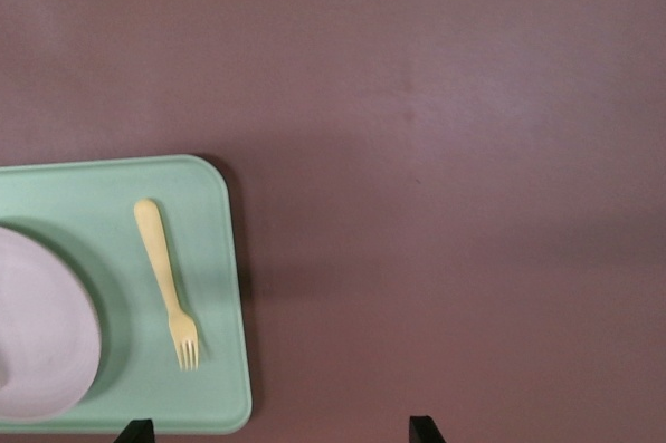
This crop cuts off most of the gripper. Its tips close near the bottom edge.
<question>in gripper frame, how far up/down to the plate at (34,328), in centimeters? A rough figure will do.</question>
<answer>Down 3 centimeters</answer>
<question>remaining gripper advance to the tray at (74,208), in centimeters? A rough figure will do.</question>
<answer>23 centimeters</answer>
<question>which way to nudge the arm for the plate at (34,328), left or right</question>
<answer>Left</answer>
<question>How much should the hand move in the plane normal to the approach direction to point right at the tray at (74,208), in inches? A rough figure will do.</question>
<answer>Left 8 inches / up 3 inches</answer>
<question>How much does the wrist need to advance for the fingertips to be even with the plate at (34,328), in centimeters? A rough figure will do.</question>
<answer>25 centimeters</answer>
